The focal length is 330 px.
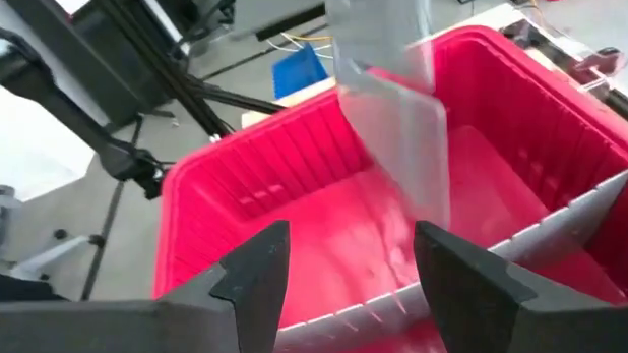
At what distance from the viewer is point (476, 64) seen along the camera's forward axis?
0.52m

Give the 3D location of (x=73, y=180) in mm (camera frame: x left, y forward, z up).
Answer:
(1905, 2641, -33)

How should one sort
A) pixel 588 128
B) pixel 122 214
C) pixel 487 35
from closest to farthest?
1. pixel 588 128
2. pixel 487 35
3. pixel 122 214

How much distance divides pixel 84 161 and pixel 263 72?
1.62 m

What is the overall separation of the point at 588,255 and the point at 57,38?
9.430 feet

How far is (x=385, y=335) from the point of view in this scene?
17.35 inches

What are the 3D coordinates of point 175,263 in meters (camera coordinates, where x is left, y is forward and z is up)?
(0.196, 0.469, -0.124)

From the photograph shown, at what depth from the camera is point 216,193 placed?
61.2 cm

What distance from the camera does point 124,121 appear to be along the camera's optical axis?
281.2cm

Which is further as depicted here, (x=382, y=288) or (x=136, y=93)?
(x=136, y=93)

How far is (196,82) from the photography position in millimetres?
671

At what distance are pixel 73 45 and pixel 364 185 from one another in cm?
245.9

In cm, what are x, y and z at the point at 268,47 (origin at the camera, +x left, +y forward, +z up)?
(38.5, 283.1, 111.0)

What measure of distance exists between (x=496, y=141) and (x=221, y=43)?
3236 millimetres

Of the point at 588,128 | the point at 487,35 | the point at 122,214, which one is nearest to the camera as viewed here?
the point at 588,128

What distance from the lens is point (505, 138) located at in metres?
0.53

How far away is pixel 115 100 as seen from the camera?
2597mm

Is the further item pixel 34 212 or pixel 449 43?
pixel 34 212

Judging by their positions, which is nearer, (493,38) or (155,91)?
(493,38)

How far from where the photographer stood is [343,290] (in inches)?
21.10

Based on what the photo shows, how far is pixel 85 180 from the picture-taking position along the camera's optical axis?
2569 mm

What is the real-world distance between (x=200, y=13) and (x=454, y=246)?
13.061ft

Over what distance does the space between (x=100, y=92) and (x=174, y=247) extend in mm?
2633
